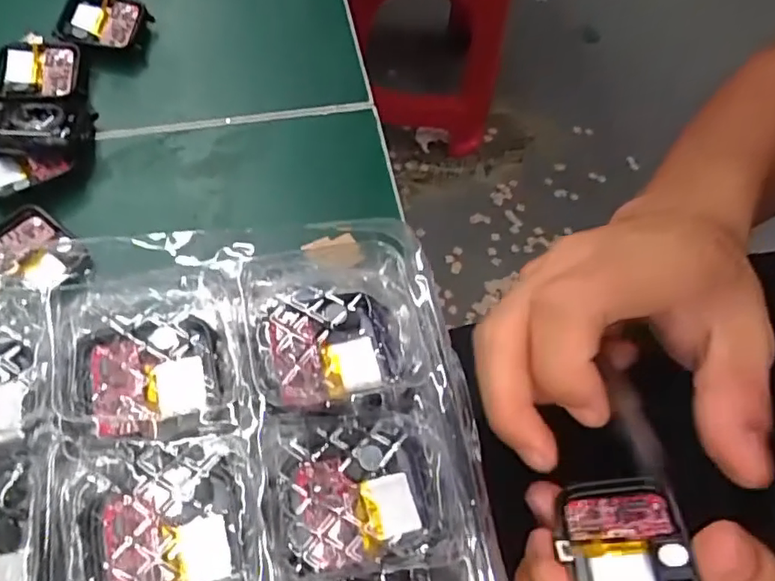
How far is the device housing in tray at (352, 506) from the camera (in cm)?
17.0
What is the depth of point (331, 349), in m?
0.177
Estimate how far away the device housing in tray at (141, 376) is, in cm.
17.7
